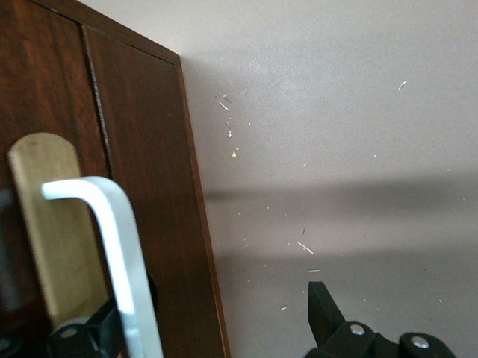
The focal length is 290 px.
The arm's lateral step to align the jaws with the white U-shaped handle at pixel 105,197 is 4.2 cm to the left.
The camera's distance to the white U-shaped handle at pixel 105,197 comes out to 11.2 cm.
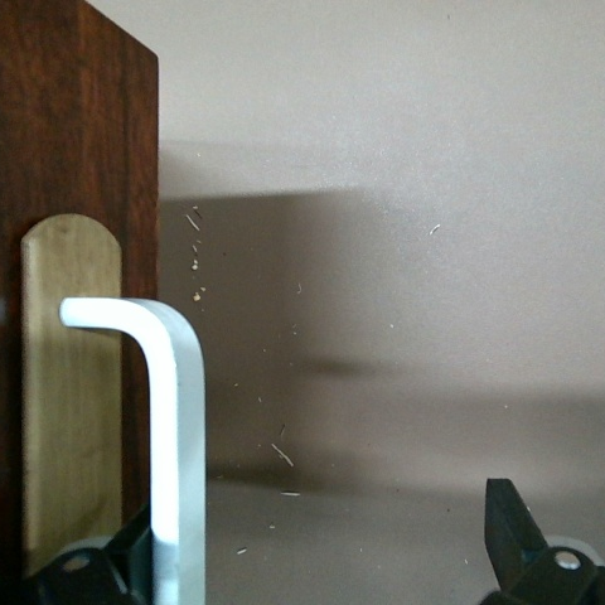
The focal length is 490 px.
The arm's lateral step to align the jaws with the white U-shaped handle at pixel 165,337 is 3.9 cm to the left.
The camera's distance to the white U-shaped handle at pixel 165,337 comes out to 11.4 cm.
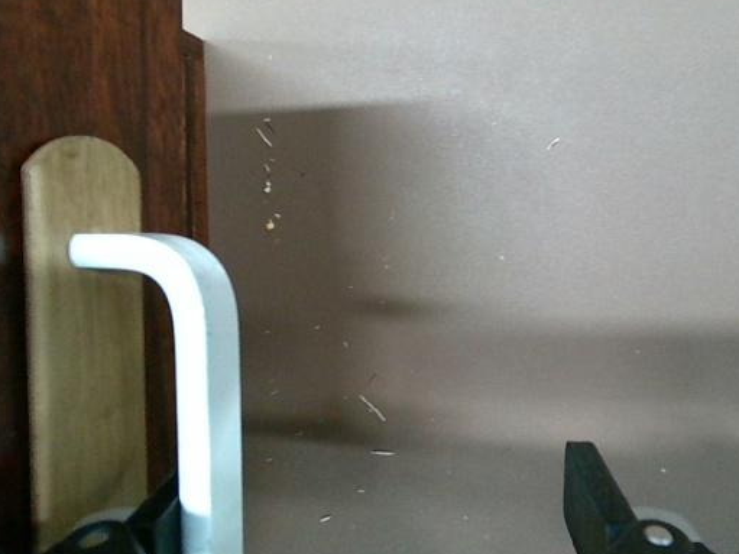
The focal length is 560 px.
The arm's lateral step to align the jaws with the white U-shaped handle at pixel 188,272 is 4.0 cm to the left.
The camera's distance to the white U-shaped handle at pixel 188,272 comes out to 11.3 cm.
